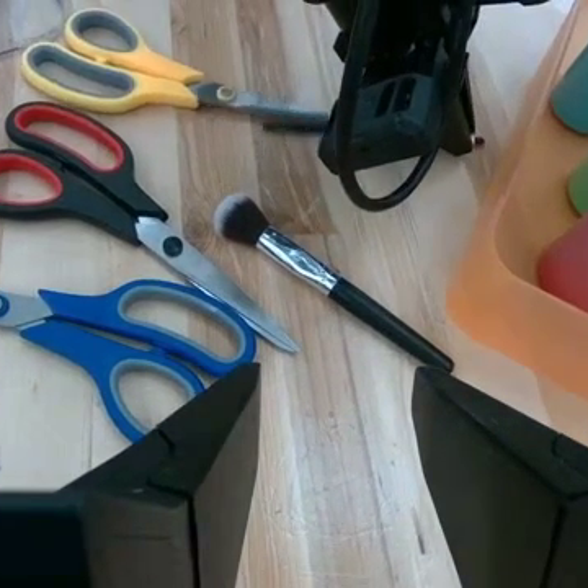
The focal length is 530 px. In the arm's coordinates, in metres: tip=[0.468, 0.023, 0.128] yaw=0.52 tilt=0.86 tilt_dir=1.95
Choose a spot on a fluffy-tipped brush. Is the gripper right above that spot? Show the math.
Fluffy-tipped brush: at (361, 307)
Spot straight below the gripper: (266, 489)
Offset right in the picture ≈ 0.045 m
Offset up in the picture ≈ 0.087 m
Picture right, in the arm's axes = (cos(yaw), sin(yaw)) = (cos(0.52), sin(0.52)) = (0.868, 0.497)
Picture up, in the arm's axes = (-sin(yaw), cos(yaw)) = (-0.497, 0.868)
Move = offset right × picture right + offset up × picture up = 0.045 × (0.868, 0.497) + 0.087 × (-0.497, 0.868) = (-0.004, 0.098) m
Target = tip + move = (0.468, 0.023) + (-0.004, 0.098) = (0.464, 0.121) m
Length of the move = √((-0.004)² + 0.098²) = 0.098 m
Lined up (within 0.02 m)? 0.098 ≥ 0.02, so no
